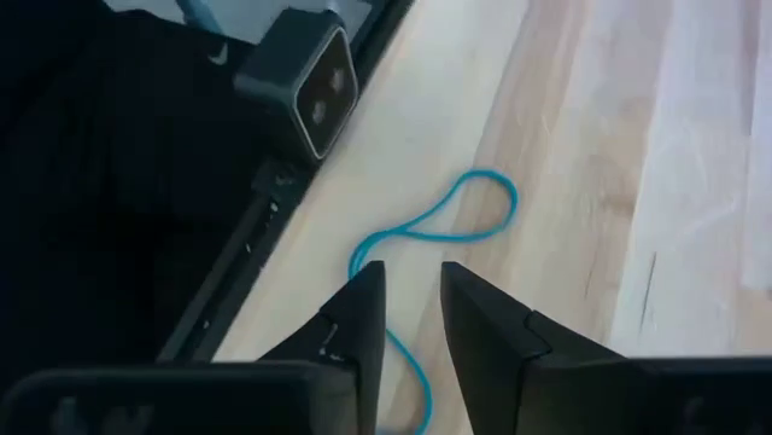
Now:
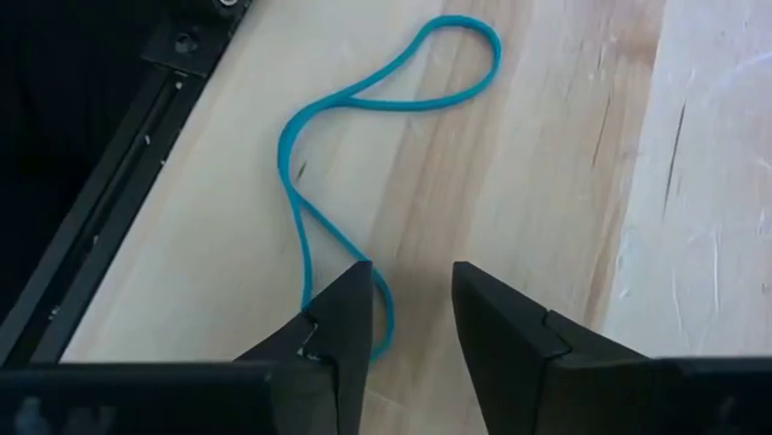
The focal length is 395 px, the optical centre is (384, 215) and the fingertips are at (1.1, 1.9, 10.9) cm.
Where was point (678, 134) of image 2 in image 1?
[651, 273]
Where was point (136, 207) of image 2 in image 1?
[240, 302]
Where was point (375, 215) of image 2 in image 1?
[419, 321]
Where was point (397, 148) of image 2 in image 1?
[436, 270]
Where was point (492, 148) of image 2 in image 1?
[508, 276]
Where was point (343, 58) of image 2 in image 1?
[396, 200]
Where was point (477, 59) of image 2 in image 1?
[498, 206]
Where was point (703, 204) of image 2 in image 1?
[671, 329]
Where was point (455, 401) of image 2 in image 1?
out of view
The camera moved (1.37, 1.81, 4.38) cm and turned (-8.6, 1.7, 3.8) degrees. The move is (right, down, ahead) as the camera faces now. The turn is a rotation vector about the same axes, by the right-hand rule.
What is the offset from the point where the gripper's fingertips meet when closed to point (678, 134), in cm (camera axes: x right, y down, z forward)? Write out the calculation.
Match in image 1: (651, 273)
Lens distortion: small
With the camera's turn undone = (651, 273) rotated by (8.6, -1.7, -3.8) degrees = (634, 196)
Disparity in y = 196 - 134 = 62 px
Pixels from centre = 196 - 215 = -19 px
Depth = (focal length · move down - pixels from centre · move ahead) / disparity = (395 · 1.81 - (-19) · 4.38) / 62 = (714.95 - (-83.22)) / 62 = 798.17 / 62 = 12.9 cm
Right of the camera ≈ 9.8 cm
Down from the camera ≈ -2.7 cm
Offset = (right, down, depth) - fingertips = (9.8, -2.7, 12.9) - (1.1, 1.9, 10.9) = (8.7, -4.6, 2.0) cm
Between the fingers? no
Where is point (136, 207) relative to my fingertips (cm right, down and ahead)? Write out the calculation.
Match in image 1: (240, 302)
Lens distortion: small
With the camera's turn undone = (240, 302) rotated by (8.6, -1.7, -3.8) degrees = (234, 252)
Disparity in x = 234 - 136 = 98 px
Pixels from centre = 234 - 384 = -150 px
Depth = (focal length · move right - pixels from centre · move ahead) / disparity = (395 · 1.37 - (-150) · 4.38) / 98 = (541.15 - (-657)) / 98 = 1198.15 / 98 = 12.2 cm
Right of the camera = (x - centre x) · depth / focal length = (136 - 384) · 12.2 / 395 = -7.7 cm
Down from the camera = (y - centre y) · depth / focal length = (207 - 215) · 12.2 / 395 = -0.2 cm
Offset = (right, down, depth) - fingertips = (-7.7, -0.2, 12.2) - (1.1, 1.9, 10.9) = (-8.8, -2.1, 1.3) cm
Between the fingers? no
